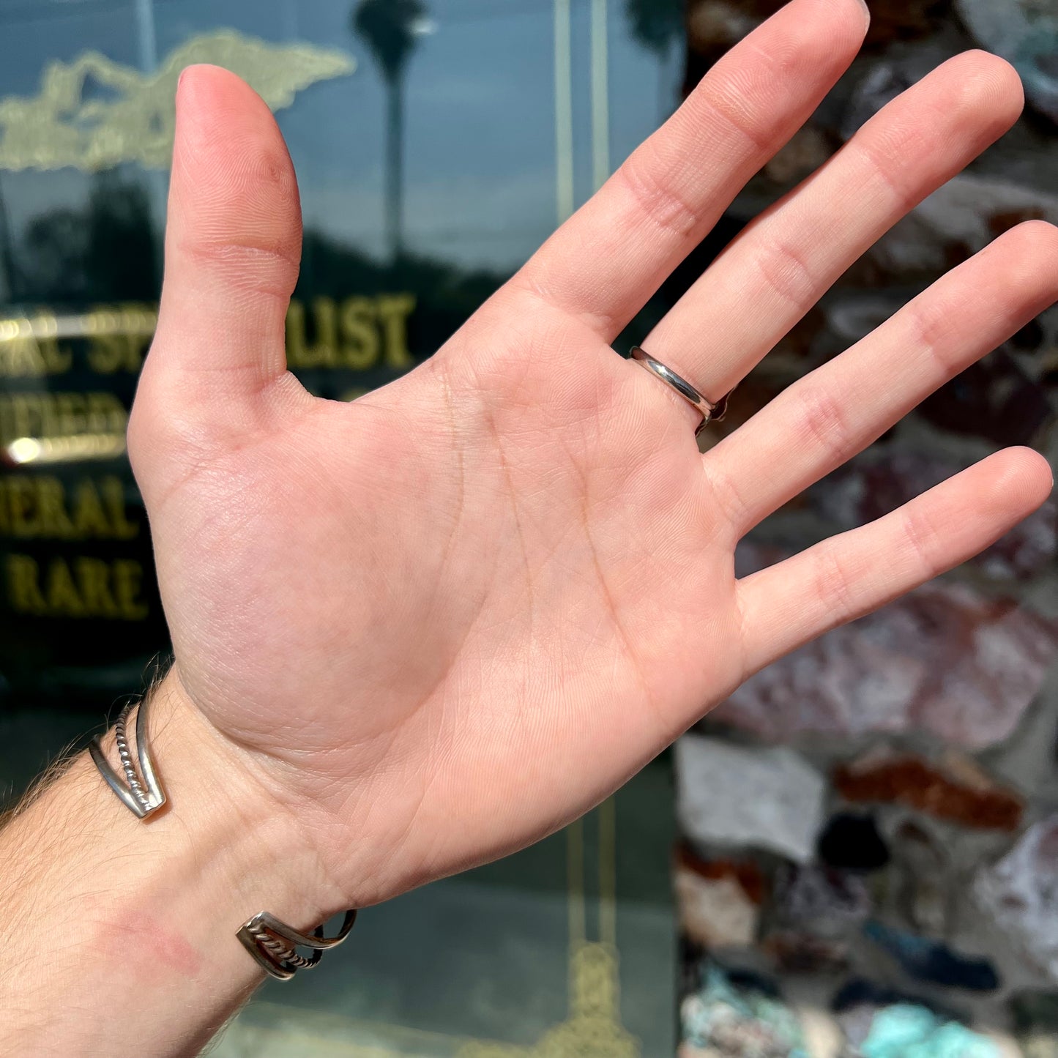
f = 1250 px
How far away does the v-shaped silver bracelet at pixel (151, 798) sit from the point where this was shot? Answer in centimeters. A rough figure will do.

Maybe 23 cm.

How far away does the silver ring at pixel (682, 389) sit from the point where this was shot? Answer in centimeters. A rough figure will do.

Maybe 24 cm.

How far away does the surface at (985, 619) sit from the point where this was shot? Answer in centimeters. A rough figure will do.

Maybe 30 cm.

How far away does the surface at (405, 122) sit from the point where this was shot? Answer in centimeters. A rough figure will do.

Maybe 33 cm.

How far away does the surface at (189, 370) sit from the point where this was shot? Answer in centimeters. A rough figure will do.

Maybe 21 cm.

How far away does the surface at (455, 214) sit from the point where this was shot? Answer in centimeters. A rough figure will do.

Maybe 34 cm.

